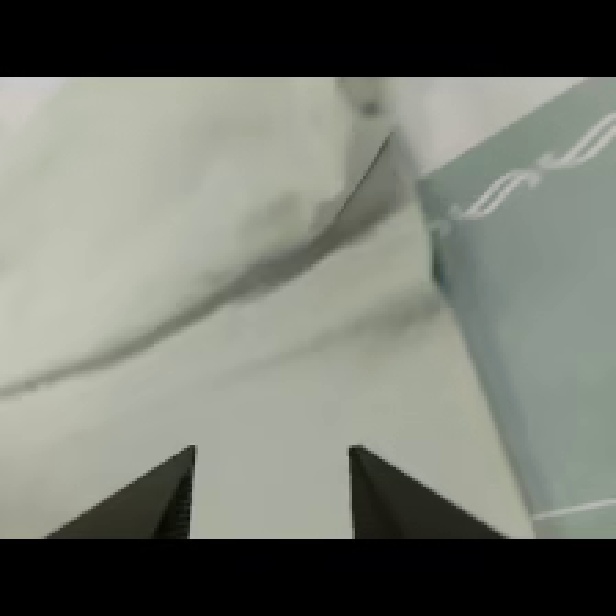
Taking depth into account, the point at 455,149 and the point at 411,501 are 14.3 centimetres apart.
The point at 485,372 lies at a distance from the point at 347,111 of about 11.9 centimetres.
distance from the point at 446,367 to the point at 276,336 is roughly 8.7 centimetres
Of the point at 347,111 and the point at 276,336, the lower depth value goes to the point at 347,111.
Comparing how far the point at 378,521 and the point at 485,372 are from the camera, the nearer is the point at 378,521.
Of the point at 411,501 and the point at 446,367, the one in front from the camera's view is the point at 411,501.
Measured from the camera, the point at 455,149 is 23.5 centimetres away.
